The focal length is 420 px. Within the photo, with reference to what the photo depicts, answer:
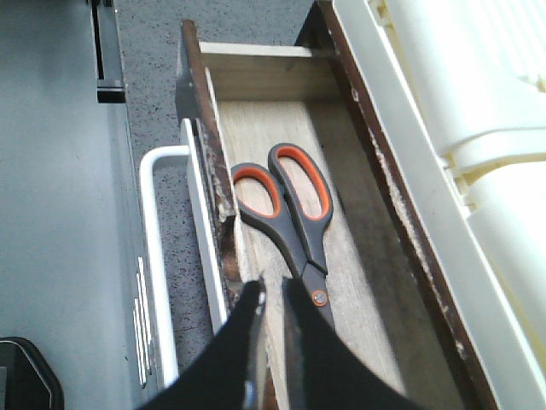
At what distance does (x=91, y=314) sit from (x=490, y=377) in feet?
3.666

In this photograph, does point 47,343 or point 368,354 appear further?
point 47,343

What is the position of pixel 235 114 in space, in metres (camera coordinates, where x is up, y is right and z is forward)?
(0.062, -0.032, 0.321)

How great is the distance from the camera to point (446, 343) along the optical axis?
0.197 metres

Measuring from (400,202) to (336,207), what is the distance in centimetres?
9.6

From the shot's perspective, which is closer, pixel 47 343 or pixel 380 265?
pixel 380 265

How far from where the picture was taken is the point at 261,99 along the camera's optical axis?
33.0 centimetres

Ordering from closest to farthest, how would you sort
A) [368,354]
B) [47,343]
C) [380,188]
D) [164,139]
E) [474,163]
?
[368,354] < [474,163] < [380,188] < [164,139] < [47,343]

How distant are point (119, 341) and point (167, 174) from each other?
852mm

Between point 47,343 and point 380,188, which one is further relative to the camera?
point 47,343

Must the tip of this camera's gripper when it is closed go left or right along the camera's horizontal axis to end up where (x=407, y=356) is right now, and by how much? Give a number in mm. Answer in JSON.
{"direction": "right", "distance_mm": 23}

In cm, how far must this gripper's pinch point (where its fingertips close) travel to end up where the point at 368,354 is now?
4.3

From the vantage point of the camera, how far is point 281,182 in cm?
29.7

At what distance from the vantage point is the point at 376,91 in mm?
229

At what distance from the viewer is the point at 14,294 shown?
107.9cm

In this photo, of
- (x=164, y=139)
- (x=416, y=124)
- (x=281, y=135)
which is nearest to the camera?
(x=416, y=124)

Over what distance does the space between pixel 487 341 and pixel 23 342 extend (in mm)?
1133

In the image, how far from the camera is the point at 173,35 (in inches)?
19.88

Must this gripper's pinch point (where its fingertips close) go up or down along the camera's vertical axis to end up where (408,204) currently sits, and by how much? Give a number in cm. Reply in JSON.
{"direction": "up", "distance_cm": 2.8}

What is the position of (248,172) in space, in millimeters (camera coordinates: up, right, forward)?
(17, -19, 293)

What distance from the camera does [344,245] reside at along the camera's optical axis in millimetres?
295

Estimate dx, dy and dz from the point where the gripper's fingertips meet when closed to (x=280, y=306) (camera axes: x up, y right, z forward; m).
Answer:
(-0.038, 0.002, 0.147)

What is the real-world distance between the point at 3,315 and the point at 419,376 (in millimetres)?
1237

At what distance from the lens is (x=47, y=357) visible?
40.79 inches

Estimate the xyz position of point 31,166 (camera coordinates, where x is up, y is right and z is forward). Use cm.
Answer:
(8.9, -72.2, 124.6)

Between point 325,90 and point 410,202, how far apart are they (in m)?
0.159

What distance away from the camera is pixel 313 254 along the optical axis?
274mm
